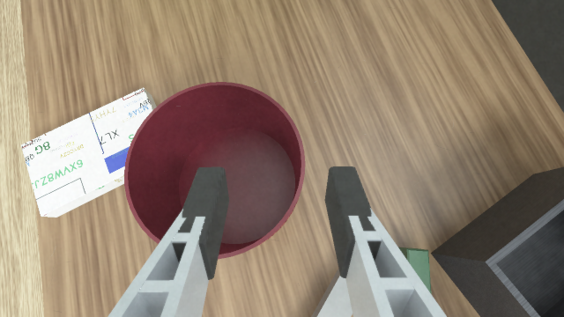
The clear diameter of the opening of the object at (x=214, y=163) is 5.3 inches.
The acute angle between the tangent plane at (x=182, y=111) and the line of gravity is 1 degree.
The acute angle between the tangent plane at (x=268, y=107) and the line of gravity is 1 degree.
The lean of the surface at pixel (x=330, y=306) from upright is 90 degrees.
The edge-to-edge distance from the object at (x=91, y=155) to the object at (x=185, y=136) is 0.3 inches.
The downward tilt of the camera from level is 75 degrees.
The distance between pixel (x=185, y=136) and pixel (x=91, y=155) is 4.3 inches.
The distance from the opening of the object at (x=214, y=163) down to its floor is 3.5 inches.
